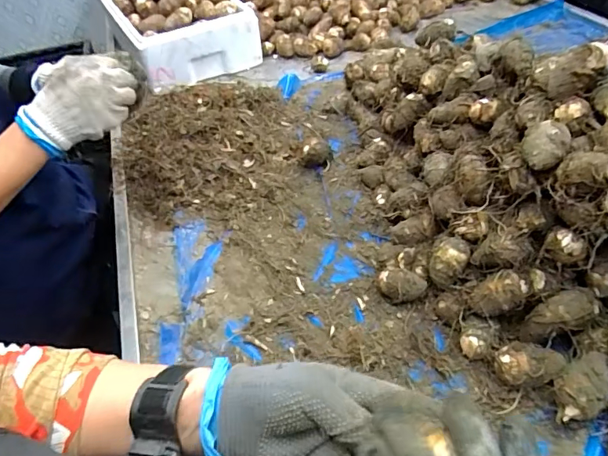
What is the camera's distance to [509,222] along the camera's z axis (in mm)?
510

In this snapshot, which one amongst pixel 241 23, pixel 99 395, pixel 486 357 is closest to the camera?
pixel 99 395

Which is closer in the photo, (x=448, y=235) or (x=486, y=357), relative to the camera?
(x=486, y=357)

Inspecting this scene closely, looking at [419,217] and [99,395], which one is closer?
[99,395]

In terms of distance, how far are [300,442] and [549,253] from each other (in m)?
0.34

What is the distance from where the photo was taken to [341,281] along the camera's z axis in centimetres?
60.2

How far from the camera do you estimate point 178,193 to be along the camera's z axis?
0.75 meters

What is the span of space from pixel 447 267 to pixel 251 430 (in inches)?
12.21

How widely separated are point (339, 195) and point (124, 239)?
1.114 ft

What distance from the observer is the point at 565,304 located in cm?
47.6

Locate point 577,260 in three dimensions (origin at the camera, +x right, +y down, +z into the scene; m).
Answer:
(0.285, 0.034, 0.473)

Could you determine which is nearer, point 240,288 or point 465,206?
point 465,206

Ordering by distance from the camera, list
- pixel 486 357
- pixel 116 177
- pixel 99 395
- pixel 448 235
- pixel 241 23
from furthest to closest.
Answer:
pixel 241 23 → pixel 116 177 → pixel 448 235 → pixel 486 357 → pixel 99 395

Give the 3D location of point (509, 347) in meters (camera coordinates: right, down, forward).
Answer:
(0.215, 0.125, 0.475)

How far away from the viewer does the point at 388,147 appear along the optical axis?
77.2 cm

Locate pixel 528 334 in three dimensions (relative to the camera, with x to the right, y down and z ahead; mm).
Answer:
(244, 116, 492)

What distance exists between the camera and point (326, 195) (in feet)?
2.43

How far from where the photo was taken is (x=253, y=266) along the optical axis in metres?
0.63

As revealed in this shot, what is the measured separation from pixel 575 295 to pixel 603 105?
197mm

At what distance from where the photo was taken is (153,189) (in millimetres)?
767

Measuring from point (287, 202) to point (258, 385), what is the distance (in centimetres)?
45.1

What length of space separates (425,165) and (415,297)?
0.19m

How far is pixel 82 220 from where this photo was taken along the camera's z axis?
0.76m
